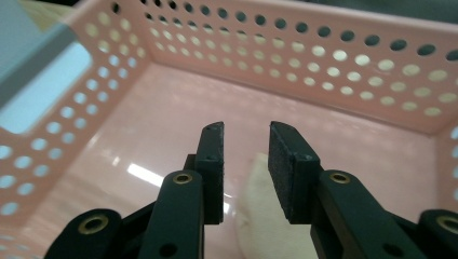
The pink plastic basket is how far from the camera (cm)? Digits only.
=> 18.0
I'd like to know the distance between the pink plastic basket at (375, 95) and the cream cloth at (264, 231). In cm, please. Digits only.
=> 13.5
